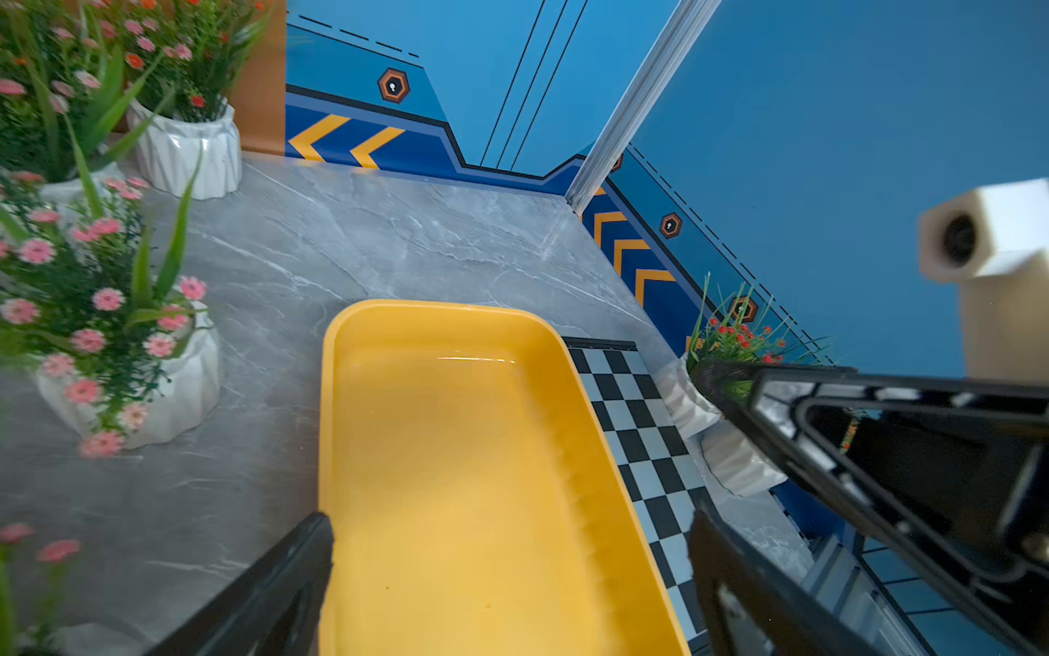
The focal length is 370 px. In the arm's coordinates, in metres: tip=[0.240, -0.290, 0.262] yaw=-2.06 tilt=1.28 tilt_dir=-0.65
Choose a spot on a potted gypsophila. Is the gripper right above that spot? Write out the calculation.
Potted gypsophila: at (111, 329)
Spot straight below the gripper: (349, 638)
Offset right in the image ≈ -0.160 m
Offset up in the image ≈ 0.090 m
Image right, in the arm's axes = (cos(yaw), sin(yaw)) = (cos(-2.06), sin(-2.06)) = (-0.470, -0.883)
Image up, in the arm's axes = (-sin(yaw), cos(yaw)) = (0.883, -0.470)
Move = offset right × image right + offset up × image up = -0.160 × (-0.470, -0.883) + 0.090 × (0.883, -0.470) = (0.155, 0.099) m
Target = tip + move = (0.240, -0.290) + (0.155, 0.099) = (0.395, -0.191) m
Distance to move = √(0.155² + 0.099²) = 0.184 m
Lined up (within 0.02 m)? 0.184 ≥ 0.02, so no
